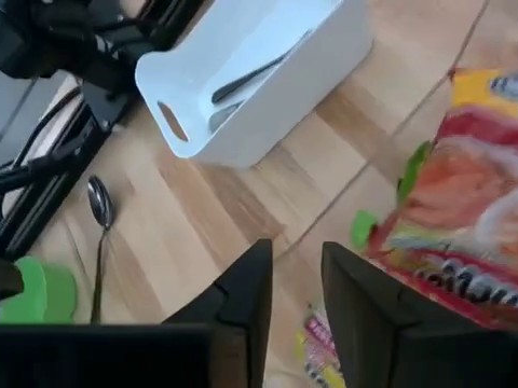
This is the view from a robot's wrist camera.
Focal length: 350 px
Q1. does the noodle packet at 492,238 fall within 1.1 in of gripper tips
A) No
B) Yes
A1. A

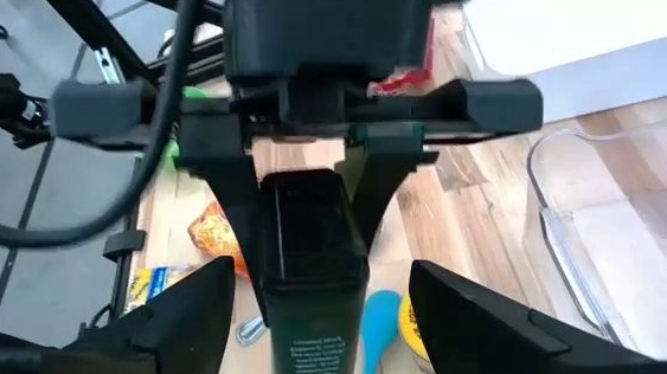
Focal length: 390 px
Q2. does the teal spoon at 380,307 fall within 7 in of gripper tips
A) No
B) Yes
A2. A

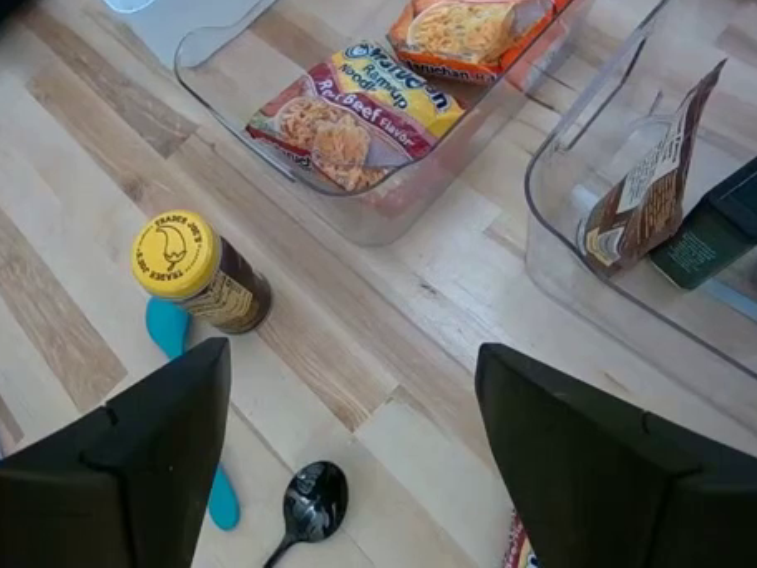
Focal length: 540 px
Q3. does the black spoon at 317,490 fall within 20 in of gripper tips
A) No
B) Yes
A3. B

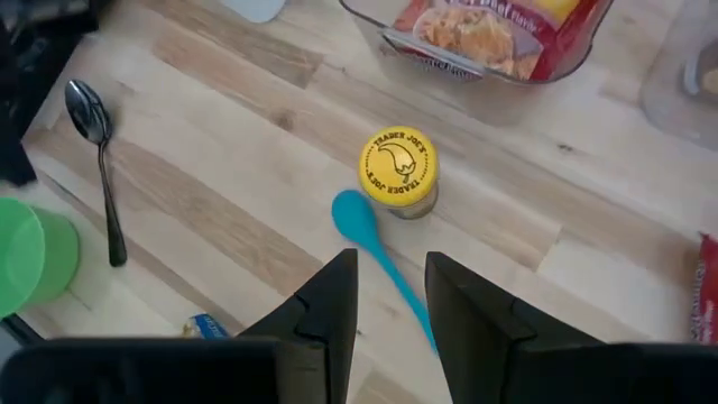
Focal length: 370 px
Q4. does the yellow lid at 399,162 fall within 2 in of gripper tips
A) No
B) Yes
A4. A

